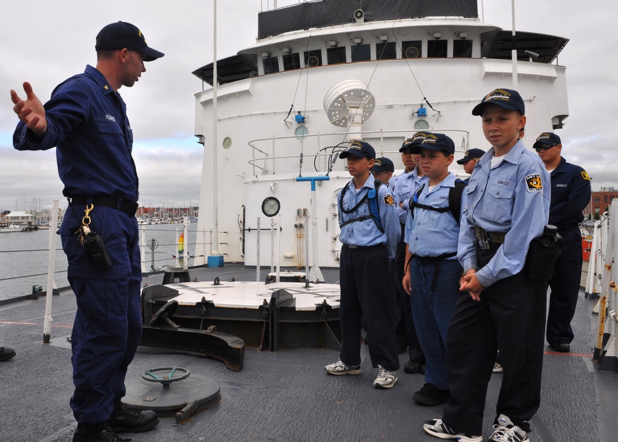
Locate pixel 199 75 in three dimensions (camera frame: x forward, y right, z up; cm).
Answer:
(1600, -375, 496)

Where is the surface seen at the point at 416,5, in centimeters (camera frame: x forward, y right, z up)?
(1202, 276, 552)

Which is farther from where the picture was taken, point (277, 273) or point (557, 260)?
point (277, 273)

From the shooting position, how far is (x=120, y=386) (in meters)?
2.24

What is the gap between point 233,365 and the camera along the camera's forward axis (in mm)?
3311

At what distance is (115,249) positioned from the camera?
6.75 feet

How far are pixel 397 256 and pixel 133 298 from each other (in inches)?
89.2

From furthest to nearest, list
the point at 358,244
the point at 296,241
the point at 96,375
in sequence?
the point at 296,241
the point at 358,244
the point at 96,375

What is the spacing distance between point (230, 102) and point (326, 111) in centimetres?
405

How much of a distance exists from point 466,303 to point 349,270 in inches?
45.8

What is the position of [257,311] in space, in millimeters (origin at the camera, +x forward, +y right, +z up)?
(3895, -430, -748)

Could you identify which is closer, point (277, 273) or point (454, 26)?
point (277, 273)

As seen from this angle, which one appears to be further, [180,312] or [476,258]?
[180,312]

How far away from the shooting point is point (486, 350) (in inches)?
87.7

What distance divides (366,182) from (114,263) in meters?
1.85

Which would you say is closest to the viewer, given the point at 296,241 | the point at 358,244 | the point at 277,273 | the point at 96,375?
the point at 96,375

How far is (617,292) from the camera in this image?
3293mm

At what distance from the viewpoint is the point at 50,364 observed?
3.38m

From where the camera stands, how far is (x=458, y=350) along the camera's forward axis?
2250 mm

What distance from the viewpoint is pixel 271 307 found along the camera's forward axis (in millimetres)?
3820

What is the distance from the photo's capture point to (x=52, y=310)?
576 cm

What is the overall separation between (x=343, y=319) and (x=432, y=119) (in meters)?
9.23

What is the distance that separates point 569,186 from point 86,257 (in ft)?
12.0
